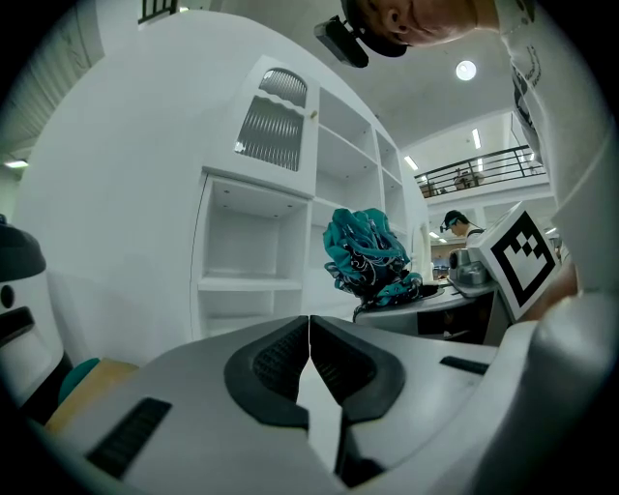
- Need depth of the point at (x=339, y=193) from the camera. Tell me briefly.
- Roughly 874 millimeters from the viewpoint.
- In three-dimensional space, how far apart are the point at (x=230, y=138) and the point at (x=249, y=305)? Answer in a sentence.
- The distance is about 604 millimeters.
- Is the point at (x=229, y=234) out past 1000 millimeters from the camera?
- No.
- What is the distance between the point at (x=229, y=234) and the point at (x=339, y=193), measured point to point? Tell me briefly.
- About 671 millimeters, straight-line.
